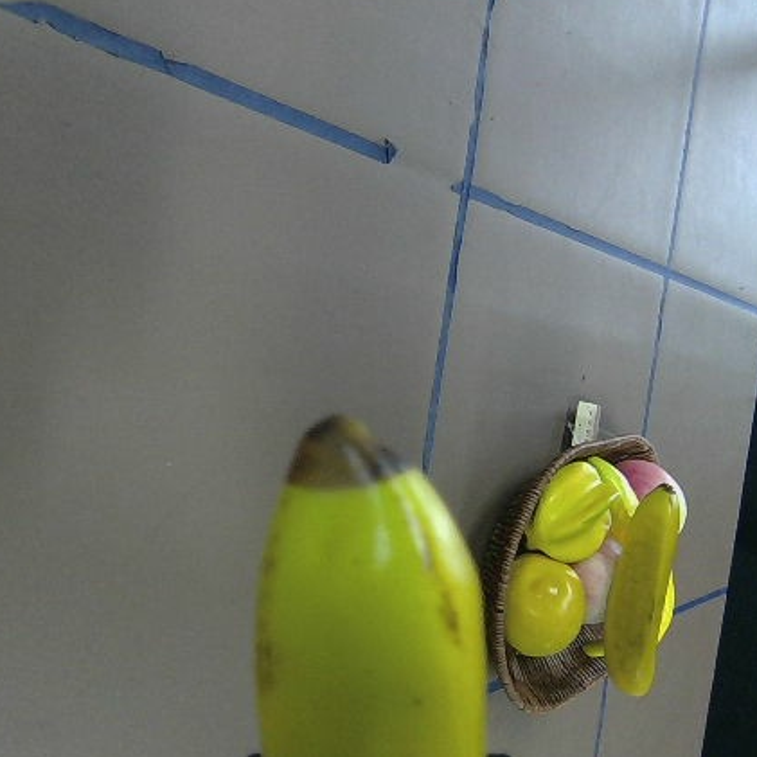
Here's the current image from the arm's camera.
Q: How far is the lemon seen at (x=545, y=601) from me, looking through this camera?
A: 63.1cm or so.
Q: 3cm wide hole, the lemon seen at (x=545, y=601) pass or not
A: no
